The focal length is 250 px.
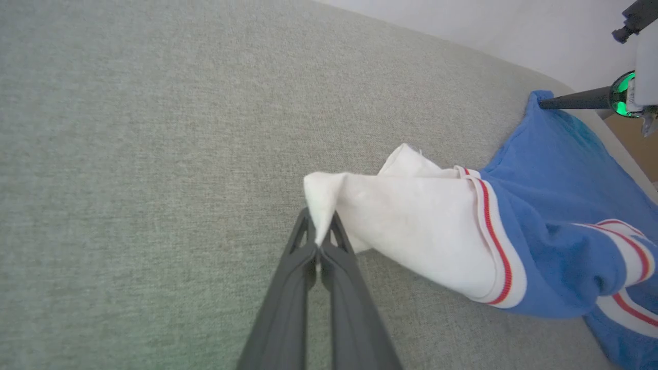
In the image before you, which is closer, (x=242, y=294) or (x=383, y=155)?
(x=242, y=294)

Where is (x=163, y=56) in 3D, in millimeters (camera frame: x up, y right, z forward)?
(78, -105, 160)

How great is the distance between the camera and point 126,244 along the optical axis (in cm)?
10.3

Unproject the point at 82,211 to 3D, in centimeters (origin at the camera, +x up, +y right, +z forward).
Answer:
(-1.4, -10.3, 10.3)

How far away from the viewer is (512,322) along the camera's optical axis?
0.497 feet

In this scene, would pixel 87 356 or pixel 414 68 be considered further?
pixel 414 68

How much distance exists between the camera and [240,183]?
130 millimetres

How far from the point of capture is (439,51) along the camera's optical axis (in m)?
0.314

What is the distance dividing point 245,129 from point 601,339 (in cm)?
29.1

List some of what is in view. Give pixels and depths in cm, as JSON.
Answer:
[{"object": "white sleeve", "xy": [411, 232], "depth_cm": 11.0}]

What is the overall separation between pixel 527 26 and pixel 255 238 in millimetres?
707

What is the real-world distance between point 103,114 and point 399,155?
16.7 cm

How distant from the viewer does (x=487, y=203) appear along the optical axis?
0.131m

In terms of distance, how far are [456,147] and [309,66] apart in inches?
5.32

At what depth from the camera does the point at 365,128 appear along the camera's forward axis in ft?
0.595

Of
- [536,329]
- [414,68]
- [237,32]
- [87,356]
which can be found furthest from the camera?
[414,68]

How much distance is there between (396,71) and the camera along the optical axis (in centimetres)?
24.2

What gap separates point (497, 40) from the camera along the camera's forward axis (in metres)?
0.548
